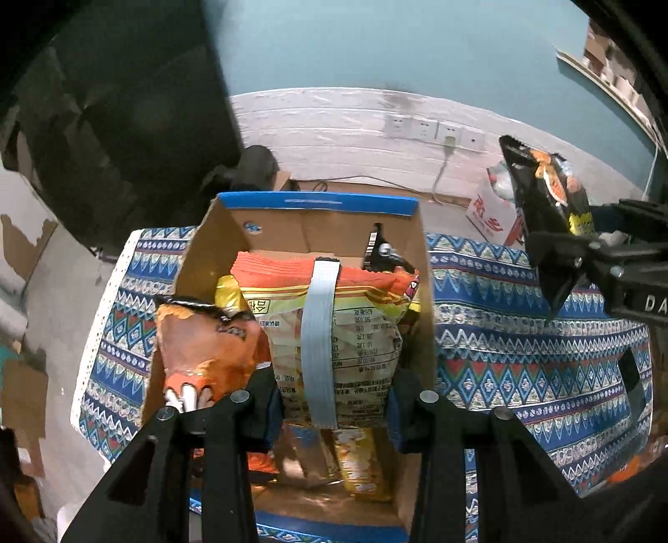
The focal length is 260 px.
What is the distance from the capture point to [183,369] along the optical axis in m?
0.149

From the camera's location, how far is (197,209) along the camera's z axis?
0.663 metres

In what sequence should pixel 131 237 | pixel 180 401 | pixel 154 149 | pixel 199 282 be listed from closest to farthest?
pixel 180 401 < pixel 199 282 < pixel 131 237 < pixel 154 149

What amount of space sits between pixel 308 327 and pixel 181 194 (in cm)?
68.4

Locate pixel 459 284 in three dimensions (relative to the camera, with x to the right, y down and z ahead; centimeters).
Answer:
(16.4, 0.4, 30.2)

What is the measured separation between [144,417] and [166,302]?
103 mm

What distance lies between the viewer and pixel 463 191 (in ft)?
2.769

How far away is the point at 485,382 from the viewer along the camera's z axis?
247mm

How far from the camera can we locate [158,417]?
5.9 centimetres

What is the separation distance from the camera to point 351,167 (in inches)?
33.72

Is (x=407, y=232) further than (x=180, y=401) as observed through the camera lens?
Yes

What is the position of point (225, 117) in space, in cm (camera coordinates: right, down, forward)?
(-34.4, -52.8, 64.8)

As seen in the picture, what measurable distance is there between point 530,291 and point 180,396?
443mm

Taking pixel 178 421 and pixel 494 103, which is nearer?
pixel 178 421

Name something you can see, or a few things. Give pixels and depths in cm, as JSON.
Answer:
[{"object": "orange-topped snack bag", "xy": [334, 334], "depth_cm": 8.5}, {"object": "cardboard box", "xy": [217, 250], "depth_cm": 27.5}, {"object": "orange bag", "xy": [201, 347], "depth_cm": 16.3}]

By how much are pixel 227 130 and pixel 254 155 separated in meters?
0.133

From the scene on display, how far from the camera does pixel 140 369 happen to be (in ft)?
0.920

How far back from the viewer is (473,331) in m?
0.274
